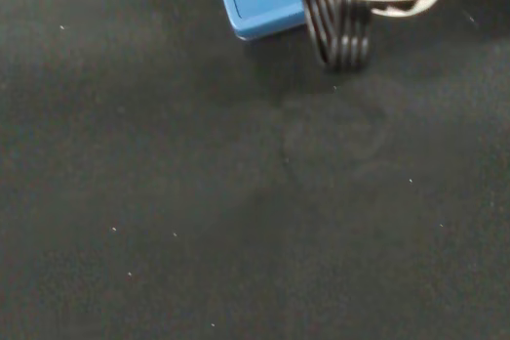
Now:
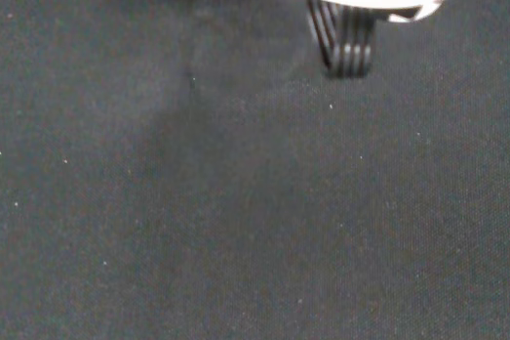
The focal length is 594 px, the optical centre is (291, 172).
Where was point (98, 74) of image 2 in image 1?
[204, 160]
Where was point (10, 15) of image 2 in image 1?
[124, 113]
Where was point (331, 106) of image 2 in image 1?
[410, 179]
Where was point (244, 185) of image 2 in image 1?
[338, 251]
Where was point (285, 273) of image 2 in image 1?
[382, 329]
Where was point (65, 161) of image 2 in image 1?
[178, 236]
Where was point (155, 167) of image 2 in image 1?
[258, 238]
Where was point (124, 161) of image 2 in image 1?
[230, 234]
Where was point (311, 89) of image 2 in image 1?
[392, 165]
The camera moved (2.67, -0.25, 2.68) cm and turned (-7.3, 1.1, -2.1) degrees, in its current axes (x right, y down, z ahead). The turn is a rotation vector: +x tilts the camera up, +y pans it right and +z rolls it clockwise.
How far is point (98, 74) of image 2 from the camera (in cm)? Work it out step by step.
Same point in image 1: (204, 160)
Lens distortion: small
Corrected for the turn = (204, 160) rotated by (7.3, -1.1, 2.1) degrees = (193, 80)
Parallax in x = 193 - 98 = 95 px
Pixels from centre = 193 - 291 = -98 px
Depth = (focal length · move right - pixels from centre · move ahead) / parallax = (594 · 2.67 - (-98) · 2.68) / 95 = (1585.98 - (-262.64)) / 95 = 1848.62 / 95 = 19.5 cm
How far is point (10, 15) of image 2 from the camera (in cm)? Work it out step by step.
Same point in image 1: (124, 113)
Lens distortion: small
Corrected for the turn = (124, 113) rotated by (7.3, -1.1, 2.1) degrees = (112, 28)
Parallax in x = 112 - 10 = 102 px
Pixels from centre = 112 - 291 = -179 px
Depth = (focal length · move right - pixels from centre · move ahead) / parallax = (594 · 2.67 - (-179) · 2.68) / 102 = (1585.98 - (-479.72)) / 102 = 2065.7 / 102 = 20.3 cm
